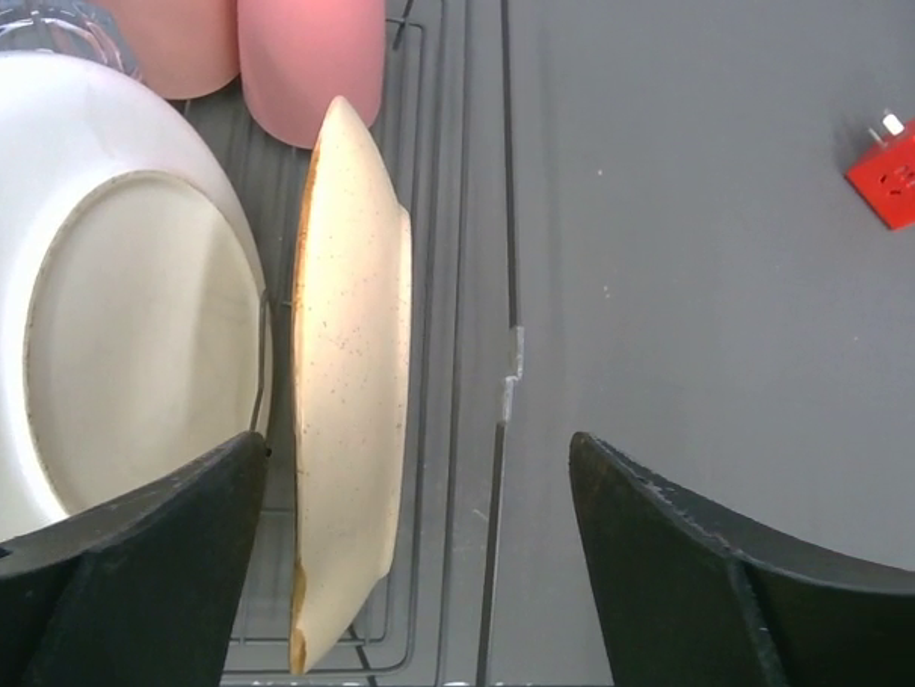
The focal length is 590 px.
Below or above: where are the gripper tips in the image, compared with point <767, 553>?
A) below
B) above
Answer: B
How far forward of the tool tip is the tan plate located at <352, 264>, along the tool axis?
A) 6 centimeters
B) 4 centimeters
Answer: B
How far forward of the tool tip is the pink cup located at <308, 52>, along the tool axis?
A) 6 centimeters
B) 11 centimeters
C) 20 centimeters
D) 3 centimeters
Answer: C
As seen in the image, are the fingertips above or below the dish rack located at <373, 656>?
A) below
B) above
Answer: B
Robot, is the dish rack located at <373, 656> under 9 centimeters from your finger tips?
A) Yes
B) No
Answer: B
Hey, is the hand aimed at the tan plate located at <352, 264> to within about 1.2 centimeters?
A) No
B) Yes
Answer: A
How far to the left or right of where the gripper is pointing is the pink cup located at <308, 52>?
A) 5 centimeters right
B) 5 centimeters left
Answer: B
